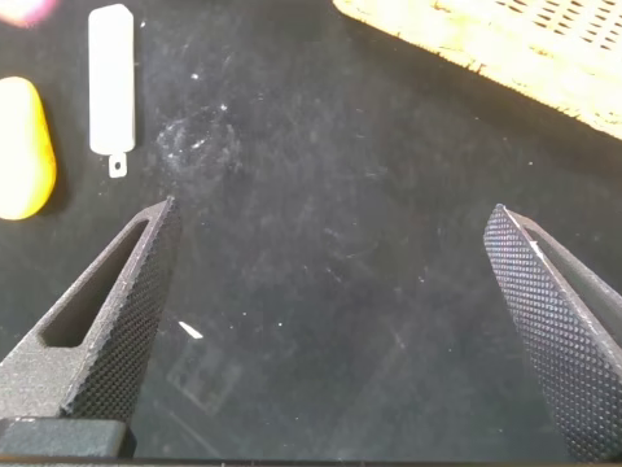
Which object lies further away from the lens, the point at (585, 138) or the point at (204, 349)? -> the point at (204, 349)
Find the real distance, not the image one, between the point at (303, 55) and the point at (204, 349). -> 24.1 cm
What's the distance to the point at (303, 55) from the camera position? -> 32.4 cm
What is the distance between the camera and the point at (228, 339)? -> 32.2 cm
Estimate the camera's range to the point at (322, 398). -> 30.1 cm
